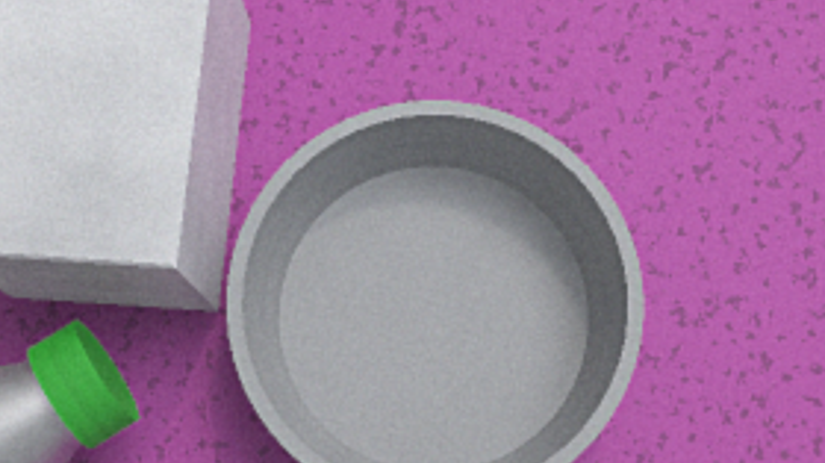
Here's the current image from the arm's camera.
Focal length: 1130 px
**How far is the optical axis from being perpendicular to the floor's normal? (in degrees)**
76

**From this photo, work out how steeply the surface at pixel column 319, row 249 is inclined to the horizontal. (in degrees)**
1

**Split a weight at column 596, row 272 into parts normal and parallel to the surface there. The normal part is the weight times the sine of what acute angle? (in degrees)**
16

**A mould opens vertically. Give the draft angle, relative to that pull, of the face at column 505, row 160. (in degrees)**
15

